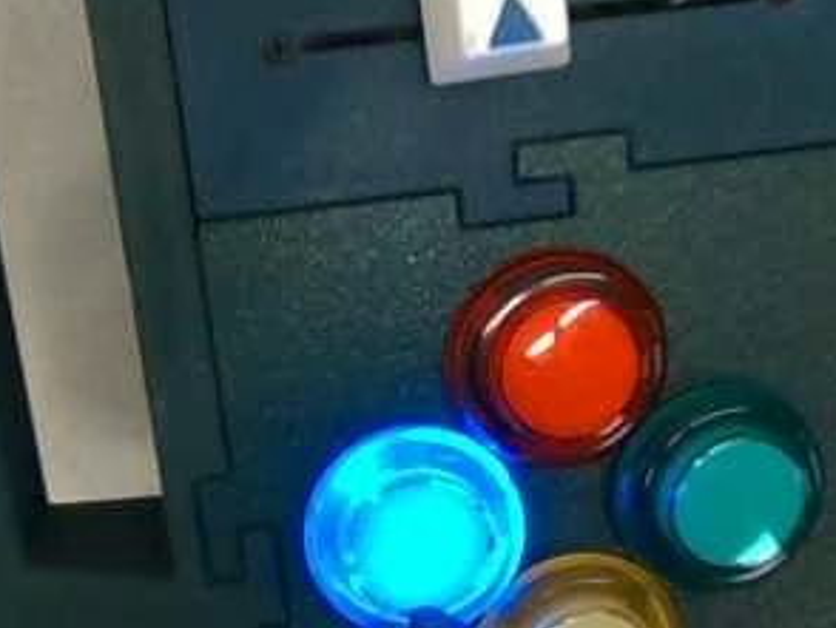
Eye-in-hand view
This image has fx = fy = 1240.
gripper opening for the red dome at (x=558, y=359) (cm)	3
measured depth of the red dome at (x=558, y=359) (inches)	7
